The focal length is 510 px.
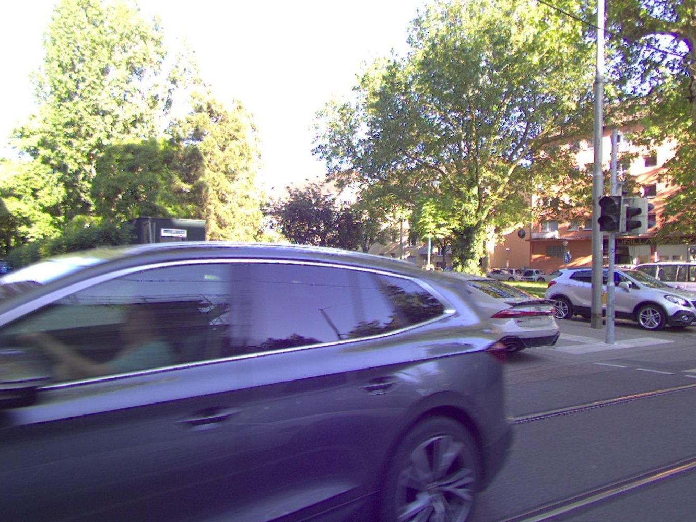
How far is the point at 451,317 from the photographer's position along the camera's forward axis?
3058 millimetres

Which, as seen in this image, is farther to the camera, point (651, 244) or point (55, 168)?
point (55, 168)

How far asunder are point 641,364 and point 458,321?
6.70m

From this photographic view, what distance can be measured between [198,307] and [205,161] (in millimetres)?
40100

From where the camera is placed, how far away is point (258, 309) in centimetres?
267

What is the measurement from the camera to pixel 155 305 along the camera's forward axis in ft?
6.56

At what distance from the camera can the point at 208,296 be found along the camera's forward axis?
2.57 m

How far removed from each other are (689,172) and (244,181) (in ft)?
96.5

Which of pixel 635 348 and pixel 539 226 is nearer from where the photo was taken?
pixel 635 348

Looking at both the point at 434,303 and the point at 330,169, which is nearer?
the point at 434,303

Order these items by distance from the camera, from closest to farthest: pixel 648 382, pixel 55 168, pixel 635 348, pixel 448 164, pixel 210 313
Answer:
pixel 210 313
pixel 648 382
pixel 635 348
pixel 448 164
pixel 55 168

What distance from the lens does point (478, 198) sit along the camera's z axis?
1550 inches

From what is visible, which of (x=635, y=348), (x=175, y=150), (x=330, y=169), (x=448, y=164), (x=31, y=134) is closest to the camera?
(x=635, y=348)

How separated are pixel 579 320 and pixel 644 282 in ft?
6.93

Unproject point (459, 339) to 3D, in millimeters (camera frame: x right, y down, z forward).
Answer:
(618, 427, 2959)

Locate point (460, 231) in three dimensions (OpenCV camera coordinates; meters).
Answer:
(8.90, -2.27, 42.25)

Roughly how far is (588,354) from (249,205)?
111 feet

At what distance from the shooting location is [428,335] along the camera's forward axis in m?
2.99

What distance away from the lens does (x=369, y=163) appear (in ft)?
137

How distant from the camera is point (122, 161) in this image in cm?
3873

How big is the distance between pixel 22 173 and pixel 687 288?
73.2 meters

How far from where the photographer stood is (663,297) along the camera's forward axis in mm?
14237

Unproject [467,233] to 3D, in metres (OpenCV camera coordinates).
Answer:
(9.40, -2.11, 41.97)
